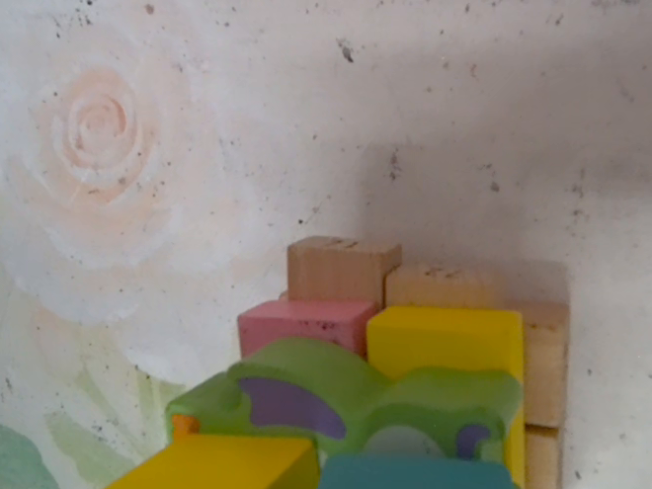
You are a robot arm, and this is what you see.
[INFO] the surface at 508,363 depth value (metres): 0.125
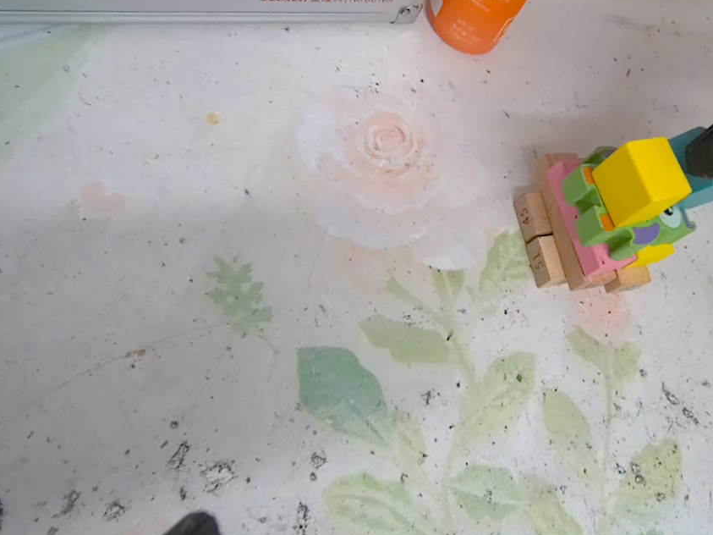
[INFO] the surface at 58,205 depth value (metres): 0.269
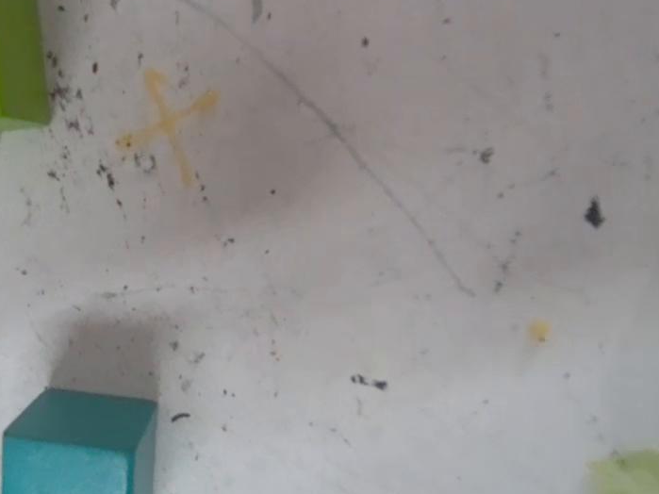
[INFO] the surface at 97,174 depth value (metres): 0.146
